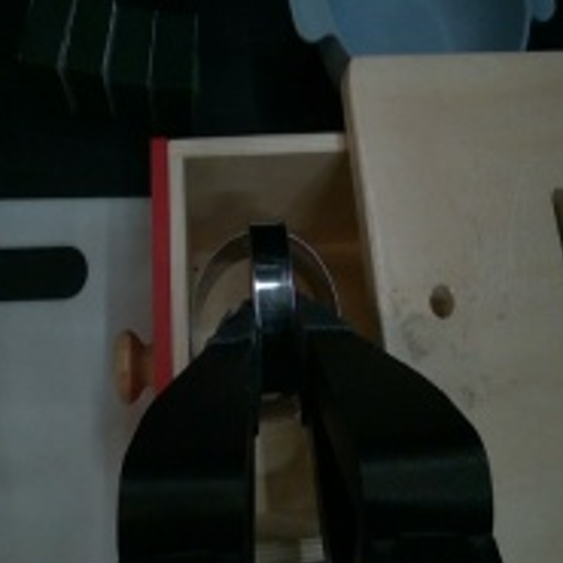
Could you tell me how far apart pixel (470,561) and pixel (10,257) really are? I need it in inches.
11 inches.
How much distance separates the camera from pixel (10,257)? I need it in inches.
10 inches.
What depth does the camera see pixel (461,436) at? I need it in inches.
3 inches.
